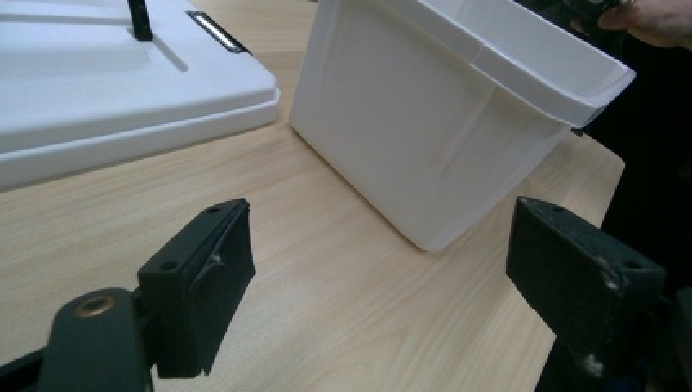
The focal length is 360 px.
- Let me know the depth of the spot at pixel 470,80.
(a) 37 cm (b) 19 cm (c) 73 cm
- (b) 19 cm
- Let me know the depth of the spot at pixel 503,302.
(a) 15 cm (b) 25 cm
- (b) 25 cm
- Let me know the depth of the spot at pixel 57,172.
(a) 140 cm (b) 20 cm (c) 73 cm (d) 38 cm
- (b) 20 cm
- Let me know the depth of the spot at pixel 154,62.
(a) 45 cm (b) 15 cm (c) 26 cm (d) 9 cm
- (c) 26 cm
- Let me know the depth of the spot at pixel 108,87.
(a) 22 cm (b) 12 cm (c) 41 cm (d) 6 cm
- (a) 22 cm
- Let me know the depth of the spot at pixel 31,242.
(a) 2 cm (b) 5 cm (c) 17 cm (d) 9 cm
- (c) 17 cm
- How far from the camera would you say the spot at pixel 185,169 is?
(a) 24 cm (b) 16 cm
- (a) 24 cm
